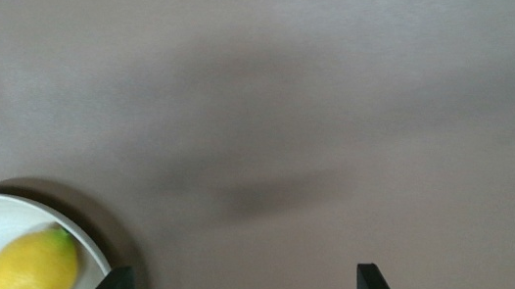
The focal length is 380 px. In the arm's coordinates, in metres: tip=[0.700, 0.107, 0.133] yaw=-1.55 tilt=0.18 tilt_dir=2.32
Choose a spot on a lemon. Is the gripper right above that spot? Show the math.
Lemon: pixel (23, 280)
Spot straight below the gripper: (278, 168)
Error right in the image ≈ -0.189 m
Error up in the image ≈ -0.076 m
Image right, in the arm's axes = (cos(yaw), sin(yaw)) = (cos(-1.55), sin(-1.55)) = (0.021, -1.000)
Image up, in the arm's axes = (-sin(yaw), cos(yaw)) = (1.000, 0.021)
Move = error right × image right + error up × image up = -0.189 × (0.021, -1.000) + (-0.076) × (1.000, 0.021) = (-0.080, 0.187) m
Target = tip + move = (0.700, 0.107) + (-0.080, 0.187) = (0.620, 0.294) m
Length of the move = √((-0.080)² + 0.187²) = 0.203 m
Lined up (within 0.02 m)? 0.203 ≥ 0.02, so no
